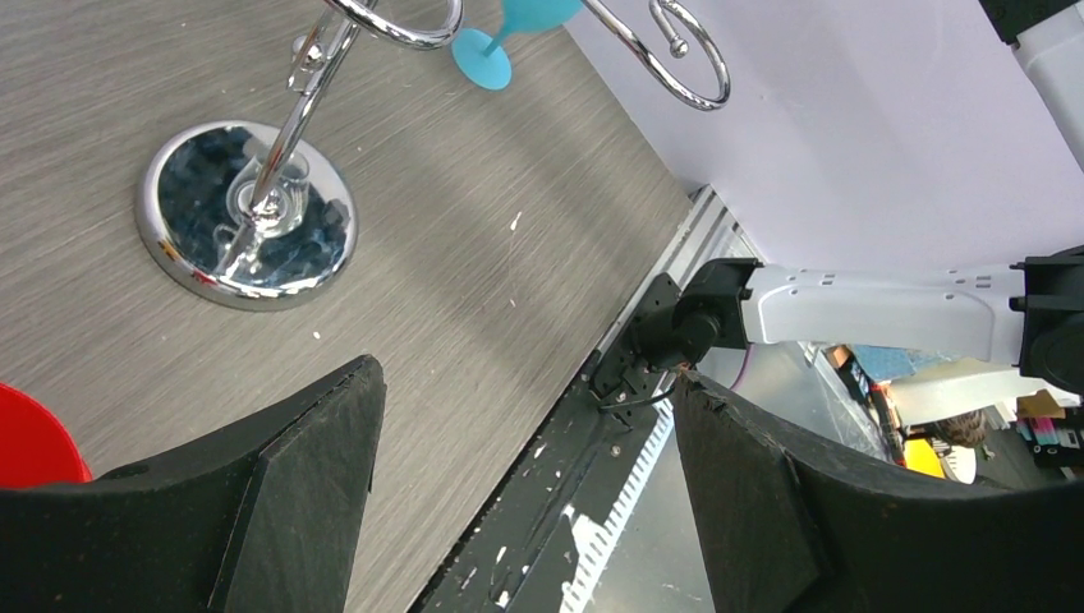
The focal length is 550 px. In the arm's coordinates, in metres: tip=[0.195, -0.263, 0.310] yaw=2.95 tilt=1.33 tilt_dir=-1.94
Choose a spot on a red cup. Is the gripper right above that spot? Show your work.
Red cup: at (38, 452)
Going straight down, the gripper lands at: (281, 474)
Offset right in the picture ≈ -0.112 m
Offset up in the picture ≈ -0.012 m, ignoring height (the point only appears above the landing spot because of the viewpoint)
Picture right, in the arm's axes = (cos(yaw), sin(yaw)) = (cos(2.95), sin(2.95)) = (-0.982, 0.190)
Picture up, in the arm's axes = (-sin(yaw), cos(yaw)) = (-0.190, -0.982)
Move = offset right * picture right + offset up * picture up = -0.112 * (-0.982, 0.190) + (-0.012) * (-0.190, -0.982) = (0.112, -0.009) m
Goal = tip + move = (0.195, -0.263) + (0.112, -0.009) = (0.307, -0.272) m
Distance to move = sqrt(0.112^2 + (-0.009)^2) = 0.112 m
Lined up (within 0.02 m)? 0.112 >= 0.02, so no
